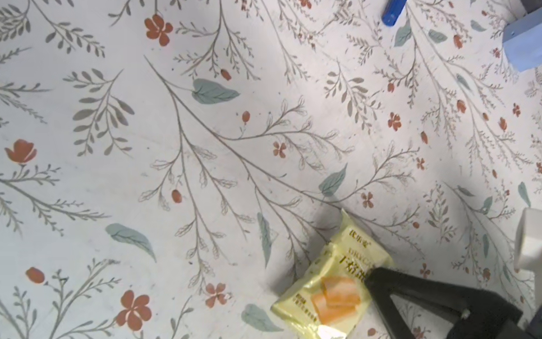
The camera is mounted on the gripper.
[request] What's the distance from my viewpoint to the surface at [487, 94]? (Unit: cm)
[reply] 41.3 centimeters
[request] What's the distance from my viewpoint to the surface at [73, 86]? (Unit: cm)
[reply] 23.3 centimeters
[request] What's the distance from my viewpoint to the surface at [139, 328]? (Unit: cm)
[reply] 22.4 centimeters
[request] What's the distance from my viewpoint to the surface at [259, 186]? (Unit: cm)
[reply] 27.0 centimeters
